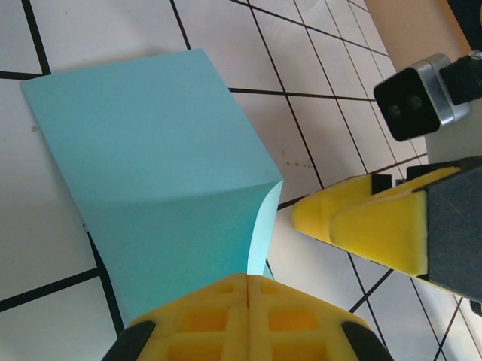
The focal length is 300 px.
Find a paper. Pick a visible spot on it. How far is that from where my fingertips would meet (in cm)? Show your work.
Where the fingertips would meet: at (244, 290), depth ≈ 9.4 cm
Paper: at (171, 176), depth ≈ 15.6 cm
Forward = object depth − fingertip depth = 15.6 − 9.4 = 6.2 cm
Right of the fingertips ≈ -3.7 cm
Down from the fingertips ≈ -3.7 cm
Total distance = √(forward² + right² + down²) = √(6.2² + (-3.7)² + (-3.7)²) = 8.1 cm
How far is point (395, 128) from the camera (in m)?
0.198
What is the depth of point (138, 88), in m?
0.174
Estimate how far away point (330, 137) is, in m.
0.316
